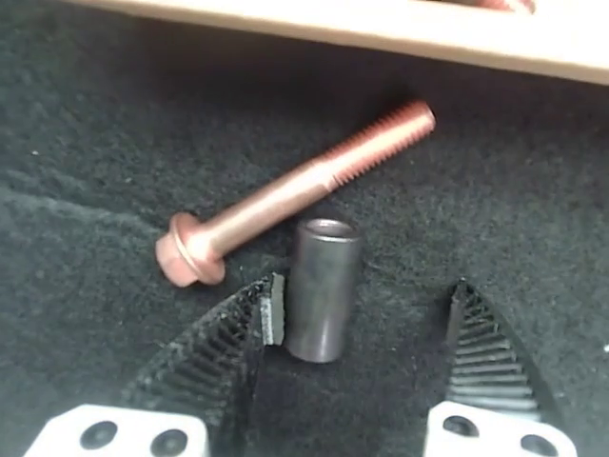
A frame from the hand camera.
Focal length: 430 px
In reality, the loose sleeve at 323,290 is 2 centimeters wide.
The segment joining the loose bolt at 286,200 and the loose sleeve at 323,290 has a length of 3 centimeters.
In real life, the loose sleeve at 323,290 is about 4 centimeters long.
